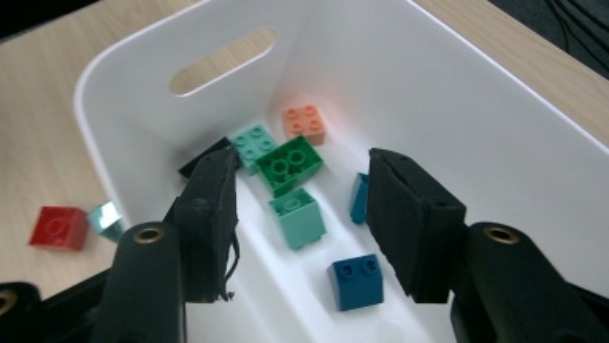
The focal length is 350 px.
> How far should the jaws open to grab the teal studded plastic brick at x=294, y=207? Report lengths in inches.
~1.2in
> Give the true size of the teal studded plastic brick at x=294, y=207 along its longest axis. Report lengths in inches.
~1.7in
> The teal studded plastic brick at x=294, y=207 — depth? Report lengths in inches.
~10.3in
